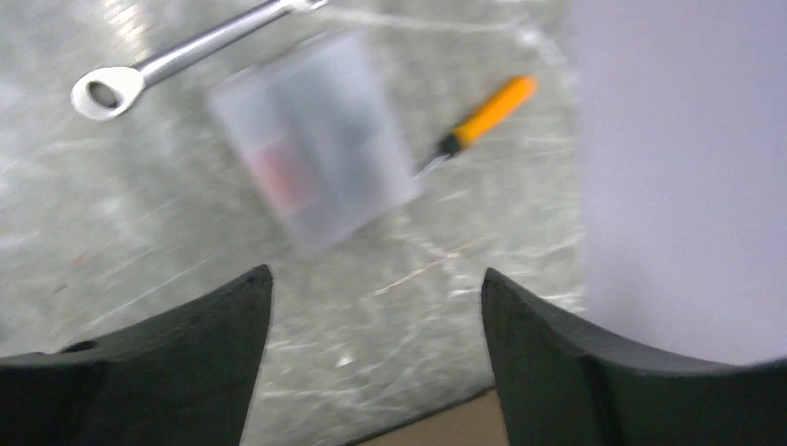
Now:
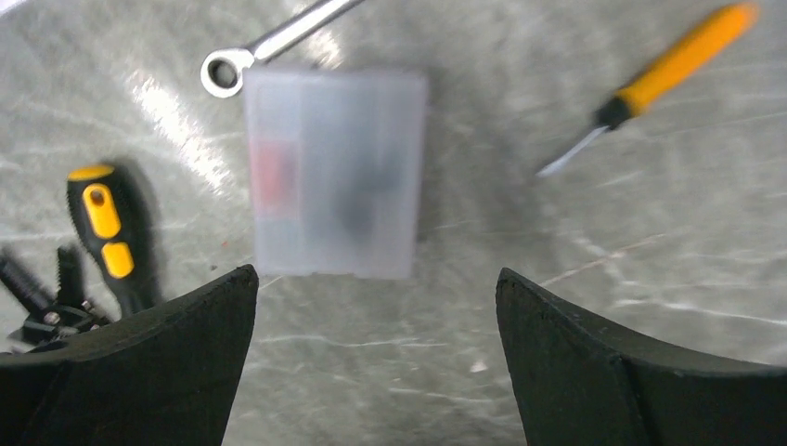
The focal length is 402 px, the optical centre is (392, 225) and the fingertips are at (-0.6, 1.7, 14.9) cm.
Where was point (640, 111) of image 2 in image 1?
[469, 145]
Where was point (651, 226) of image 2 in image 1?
[474, 231]
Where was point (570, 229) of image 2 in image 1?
[419, 235]
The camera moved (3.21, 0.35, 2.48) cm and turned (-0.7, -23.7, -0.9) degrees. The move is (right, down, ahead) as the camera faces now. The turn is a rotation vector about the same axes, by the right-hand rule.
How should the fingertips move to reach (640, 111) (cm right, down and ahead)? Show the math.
Same point in image 1: (469, 145)
Lens distortion: small, but the parallax is too slight for a reliable depth
Estimated depth ≈ 22.5 cm
Right of the camera ≈ 14.1 cm
Down from the camera ≈ -6.4 cm
Offset = (right, down, depth) − fingertips = (14.1, -6.4, 22.5) − (-0.6, 1.7, 14.9) = (14.7, -8.1, 7.6) cm
Between the fingers? no
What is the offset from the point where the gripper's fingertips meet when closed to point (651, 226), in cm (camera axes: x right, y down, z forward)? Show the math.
Same point in image 1: (474, 231)
Lens distortion: small, but the parallax is too slight for a reliable depth
Estimated depth ≈ 26.5 cm
Right of the camera ≈ 17.3 cm
Down from the camera ≈ 0.0 cm
Offset = (right, down, depth) − fingertips = (17.3, 0.0, 26.5) − (-0.6, 1.7, 14.9) = (17.9, -1.7, 11.6) cm
Between the fingers? no
